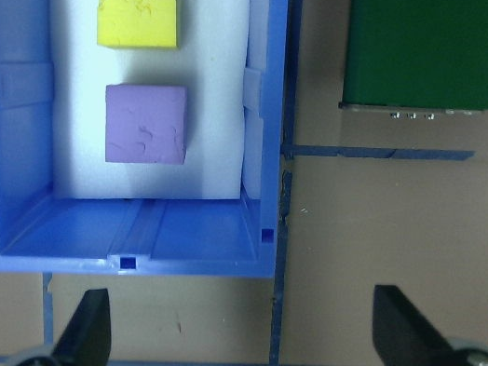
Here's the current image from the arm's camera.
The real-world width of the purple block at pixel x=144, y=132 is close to 59 millimeters.
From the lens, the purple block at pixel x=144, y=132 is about 329 millimeters away.
